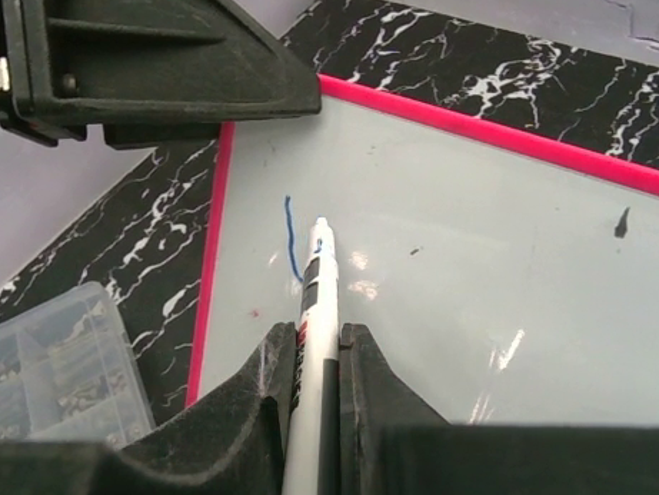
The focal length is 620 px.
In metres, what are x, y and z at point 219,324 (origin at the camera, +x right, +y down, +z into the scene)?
(-0.044, 0.031, 0.251)

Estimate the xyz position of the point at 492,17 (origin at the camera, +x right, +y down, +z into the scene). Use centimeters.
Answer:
(17.2, -24.2, 65.2)

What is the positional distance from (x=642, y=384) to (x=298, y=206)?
0.122 metres

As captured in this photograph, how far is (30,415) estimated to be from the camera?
1.307 ft

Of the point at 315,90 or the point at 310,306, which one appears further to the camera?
the point at 315,90

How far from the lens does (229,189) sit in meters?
0.235

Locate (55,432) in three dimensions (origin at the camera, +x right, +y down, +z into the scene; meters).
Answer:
(-0.172, 0.116, 0.389)

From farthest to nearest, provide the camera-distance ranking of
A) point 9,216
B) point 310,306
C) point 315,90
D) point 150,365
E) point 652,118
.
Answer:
point 9,216
point 652,118
point 150,365
point 315,90
point 310,306

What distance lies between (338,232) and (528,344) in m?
0.072

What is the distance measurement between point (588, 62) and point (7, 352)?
0.544 m

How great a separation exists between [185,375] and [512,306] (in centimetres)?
31.3

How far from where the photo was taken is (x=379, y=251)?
20.2cm

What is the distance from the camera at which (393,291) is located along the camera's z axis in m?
0.201

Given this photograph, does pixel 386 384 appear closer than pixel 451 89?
Yes

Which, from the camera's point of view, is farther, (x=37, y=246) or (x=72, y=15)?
(x=37, y=246)

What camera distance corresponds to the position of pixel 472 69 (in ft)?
1.957

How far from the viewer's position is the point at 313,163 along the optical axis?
21.2cm

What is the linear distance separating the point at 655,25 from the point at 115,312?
1.725ft

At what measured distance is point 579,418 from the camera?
0.565 ft

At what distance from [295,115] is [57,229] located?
1.456ft

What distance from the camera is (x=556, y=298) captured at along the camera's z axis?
0.171 m

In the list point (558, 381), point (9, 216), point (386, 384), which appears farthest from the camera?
point (9, 216)

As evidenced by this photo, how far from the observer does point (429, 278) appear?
0.193 metres
